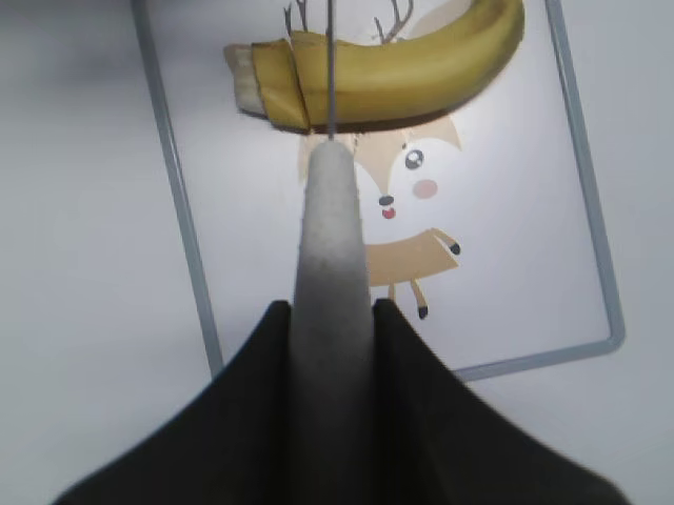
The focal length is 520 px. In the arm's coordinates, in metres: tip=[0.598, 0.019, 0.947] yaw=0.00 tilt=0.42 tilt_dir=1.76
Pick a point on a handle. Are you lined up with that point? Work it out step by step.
Handle: pixel (335, 274)
Going straight down, the gripper lands at: (334, 340)
Offset right in the image: about 0.001 m
Offset up in the image: about 0.017 m
Image right, in the arm's axes = (cos(yaw), sin(yaw)) = (cos(0.00), sin(0.00)) = (1.000, 0.000)
Image up, in the arm's axes = (-sin(yaw), cos(yaw)) = (0.000, 1.000)
Move = offset right * image right + offset up * image up = 0.001 * (1.000, 0.000) + 0.017 * (0.000, 1.000) = (0.001, 0.017) m
Goal = tip + move = (0.598, 0.019) + (0.001, 0.017) = (0.599, 0.036) m
Length of the move = sqrt(0.001^2 + 0.017^2) = 0.017 m
Lined up (within 0.02 m)? 0.017 < 0.02, so yes
